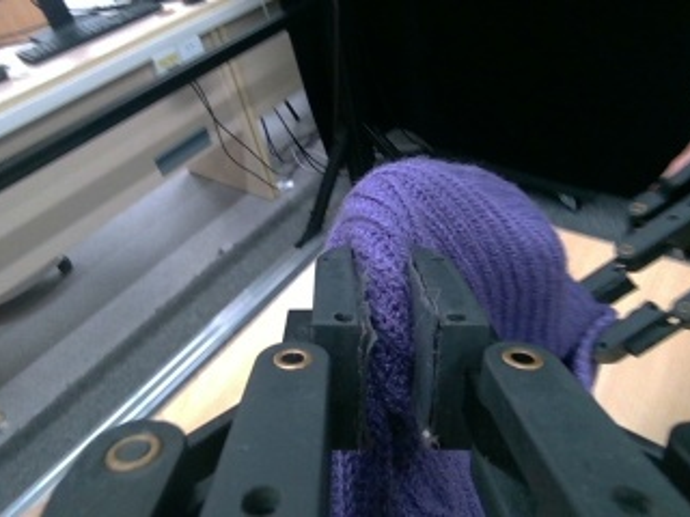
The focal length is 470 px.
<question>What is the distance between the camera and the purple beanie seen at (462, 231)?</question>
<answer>approx. 0.13 meters</answer>
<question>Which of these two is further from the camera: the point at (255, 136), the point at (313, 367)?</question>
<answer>the point at (255, 136)</answer>
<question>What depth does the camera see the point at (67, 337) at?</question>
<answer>approx. 1.47 meters</answer>
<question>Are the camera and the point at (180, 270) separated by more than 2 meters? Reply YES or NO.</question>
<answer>NO</answer>
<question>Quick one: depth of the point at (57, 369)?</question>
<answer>approx. 1.38 meters</answer>
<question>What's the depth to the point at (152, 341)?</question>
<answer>approx. 1.40 meters</answer>
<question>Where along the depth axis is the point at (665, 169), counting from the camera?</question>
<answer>approx. 1.28 meters</answer>
